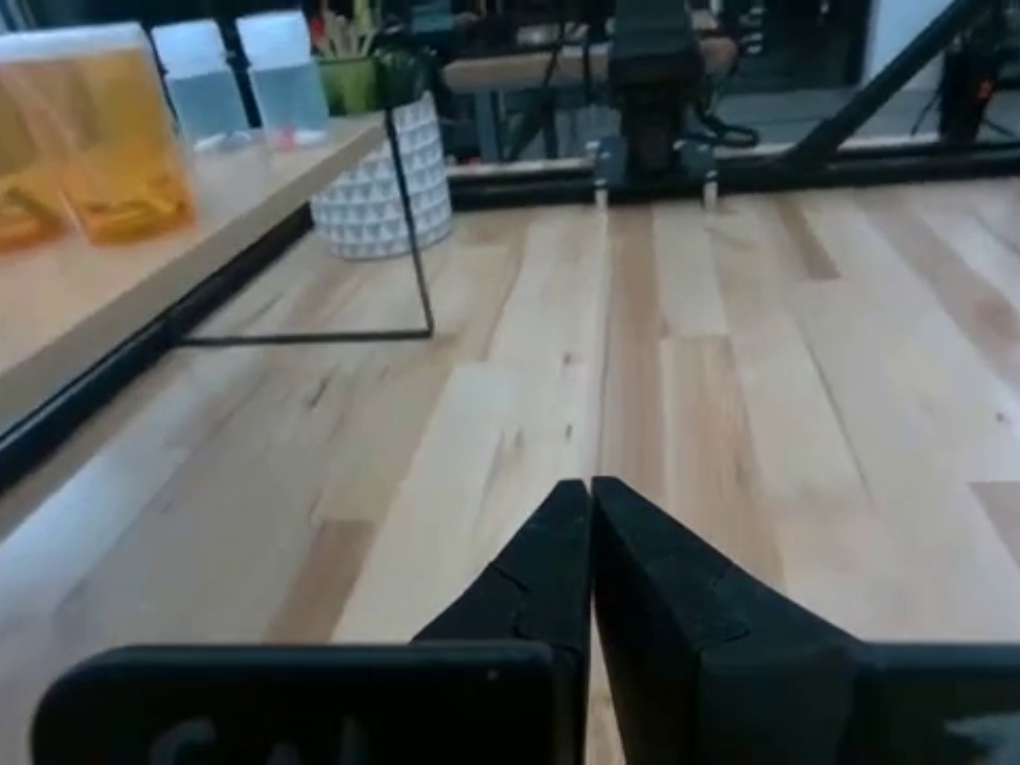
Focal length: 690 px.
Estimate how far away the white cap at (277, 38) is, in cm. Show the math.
Physical size ≈ 3.2 cm
Opposite edges: (241, 38), (309, 38)
Apparent size = 309 - 241 = 68 px
Depth = focal length × physical size / apparent size = 690 × 3.2 / 68 = 32.5 cm
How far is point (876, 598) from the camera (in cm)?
25.7
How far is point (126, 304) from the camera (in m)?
0.202
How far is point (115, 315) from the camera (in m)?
0.198
